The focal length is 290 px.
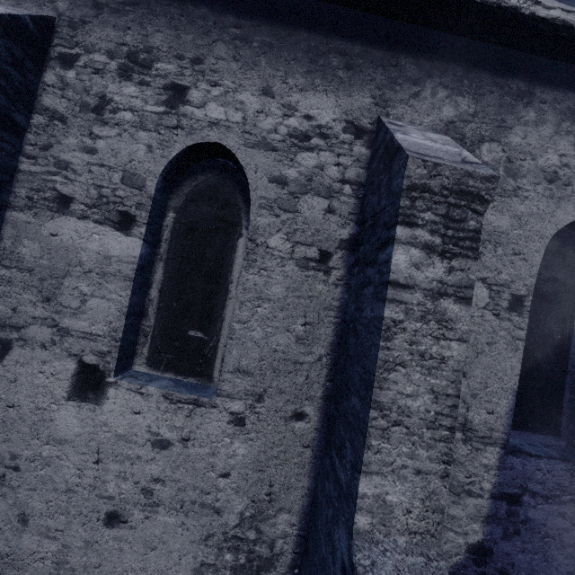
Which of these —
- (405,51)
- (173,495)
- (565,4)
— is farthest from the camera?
(565,4)

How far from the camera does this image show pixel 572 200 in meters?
3.28

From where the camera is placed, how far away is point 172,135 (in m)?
3.09

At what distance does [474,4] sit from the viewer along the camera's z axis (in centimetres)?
287

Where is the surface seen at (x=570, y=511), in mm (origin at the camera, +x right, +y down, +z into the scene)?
(3091, 2444, 3135)

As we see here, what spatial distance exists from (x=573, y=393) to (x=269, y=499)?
3869 millimetres

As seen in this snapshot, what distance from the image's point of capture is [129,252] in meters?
3.02

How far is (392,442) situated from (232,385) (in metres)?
1.67

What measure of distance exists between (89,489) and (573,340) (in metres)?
5.77

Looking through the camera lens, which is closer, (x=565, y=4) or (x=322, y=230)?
(x=322, y=230)

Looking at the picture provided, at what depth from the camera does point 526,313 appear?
10.5 feet

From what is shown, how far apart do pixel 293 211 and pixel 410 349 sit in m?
1.85

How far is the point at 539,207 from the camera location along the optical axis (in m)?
3.26

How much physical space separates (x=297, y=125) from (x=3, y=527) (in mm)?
5098

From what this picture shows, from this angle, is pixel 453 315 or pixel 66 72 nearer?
pixel 453 315

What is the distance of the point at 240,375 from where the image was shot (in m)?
3.02

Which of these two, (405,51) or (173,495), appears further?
(405,51)

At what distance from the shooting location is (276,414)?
302cm

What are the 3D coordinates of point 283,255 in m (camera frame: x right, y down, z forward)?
(-0.04, -0.34, 3.09)

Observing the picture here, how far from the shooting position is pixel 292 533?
2980 mm

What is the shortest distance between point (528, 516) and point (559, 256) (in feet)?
9.89

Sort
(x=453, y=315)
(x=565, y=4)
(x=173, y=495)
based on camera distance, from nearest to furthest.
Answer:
(x=453, y=315) → (x=173, y=495) → (x=565, y=4)

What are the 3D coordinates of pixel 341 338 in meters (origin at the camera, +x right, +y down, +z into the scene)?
(0.58, 0.54, 3.04)
